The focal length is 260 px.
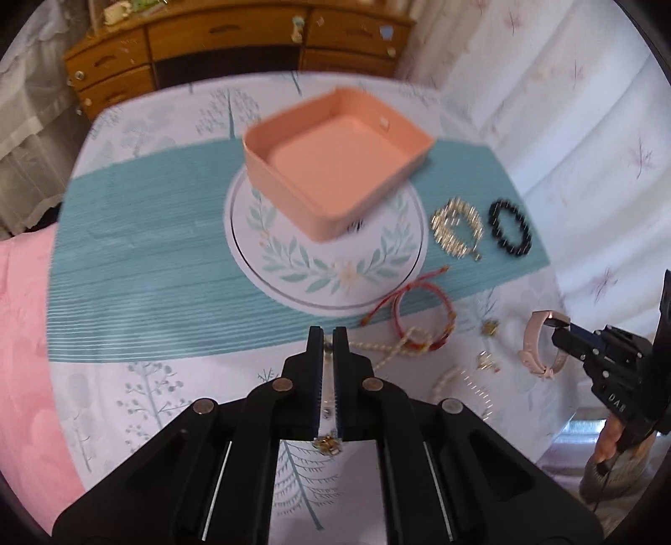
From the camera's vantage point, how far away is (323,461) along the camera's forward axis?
0.161 m

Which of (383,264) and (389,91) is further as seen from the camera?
(389,91)

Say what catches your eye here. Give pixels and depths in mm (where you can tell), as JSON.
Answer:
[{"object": "pearl necklace", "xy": [390, 348]}, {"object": "empty pink box", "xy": [336, 164], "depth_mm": 267}, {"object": "wooden dresser", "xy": [230, 38]}, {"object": "black bead bracelet", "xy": [510, 226]}, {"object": "red bracelet", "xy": [424, 310]}, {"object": "gold brooch", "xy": [456, 226], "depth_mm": 269}]

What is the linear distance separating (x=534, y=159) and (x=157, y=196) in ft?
2.165

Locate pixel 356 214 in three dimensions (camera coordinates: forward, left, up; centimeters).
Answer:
(22.5, -2.4, 4.4)

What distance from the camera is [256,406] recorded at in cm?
6.0

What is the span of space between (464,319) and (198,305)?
9.70 inches

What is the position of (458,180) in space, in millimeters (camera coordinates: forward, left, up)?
(305, -174, 112)

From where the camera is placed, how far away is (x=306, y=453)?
162 mm

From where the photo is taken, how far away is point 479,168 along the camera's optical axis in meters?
0.330

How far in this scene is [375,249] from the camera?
0.238 meters

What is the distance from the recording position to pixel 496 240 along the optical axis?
0.280 metres

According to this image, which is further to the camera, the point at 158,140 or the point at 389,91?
the point at 389,91

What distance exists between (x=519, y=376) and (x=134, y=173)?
50.1 centimetres

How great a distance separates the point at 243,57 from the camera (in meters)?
0.587

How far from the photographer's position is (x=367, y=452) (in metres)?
0.169

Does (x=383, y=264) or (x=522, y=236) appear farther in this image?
(x=522, y=236)

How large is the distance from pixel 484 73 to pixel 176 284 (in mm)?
723
